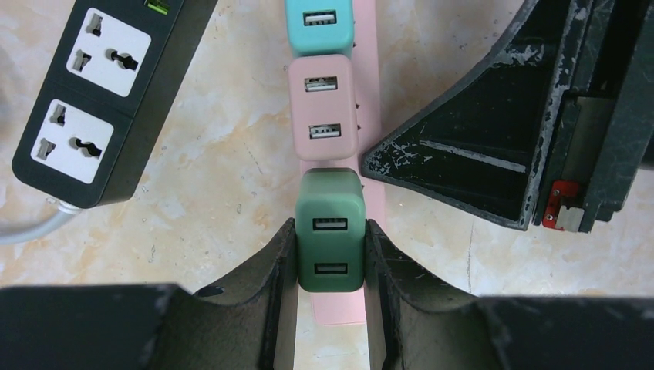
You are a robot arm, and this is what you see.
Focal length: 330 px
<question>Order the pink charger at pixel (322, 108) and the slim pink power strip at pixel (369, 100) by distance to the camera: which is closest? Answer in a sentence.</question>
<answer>Of the pink charger at pixel (322, 108) and the slim pink power strip at pixel (369, 100), the camera is closer to the pink charger.</answer>
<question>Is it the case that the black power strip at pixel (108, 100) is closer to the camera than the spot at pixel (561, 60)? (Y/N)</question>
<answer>N.</answer>
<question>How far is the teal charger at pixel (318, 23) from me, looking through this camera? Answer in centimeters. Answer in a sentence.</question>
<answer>The camera sees the teal charger at pixel (318, 23) at a depth of 11.8cm.</answer>
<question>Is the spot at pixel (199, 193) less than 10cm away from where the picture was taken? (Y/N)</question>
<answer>N.</answer>
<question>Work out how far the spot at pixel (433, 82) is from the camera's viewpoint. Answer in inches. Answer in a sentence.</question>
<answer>In this image, the depth of the spot at pixel (433, 82) is roughly 7.8in.</answer>
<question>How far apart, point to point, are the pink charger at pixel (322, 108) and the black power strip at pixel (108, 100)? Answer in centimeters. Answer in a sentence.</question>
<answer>A straight line from the pink charger at pixel (322, 108) to the black power strip at pixel (108, 100) would be 12.0cm long.</answer>
